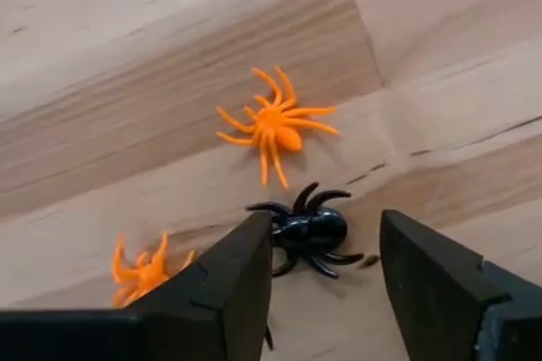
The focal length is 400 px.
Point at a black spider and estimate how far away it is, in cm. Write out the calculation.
Position in the image: (309, 226)
Edges: (297, 198), (325, 275)
Span in pixels = sqrt((325 - 297)^2 + (275 - 198)^2) = 82 px
True span: about 2.4 cm
Depth = focal length * true span / span in pixels = 400 * 2.4 / 82 = 11.7 cm
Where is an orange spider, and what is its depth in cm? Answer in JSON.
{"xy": [277, 120], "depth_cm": 11.7}
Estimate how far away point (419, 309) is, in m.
0.080
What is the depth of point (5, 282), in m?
0.132
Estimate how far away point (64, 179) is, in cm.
12.9
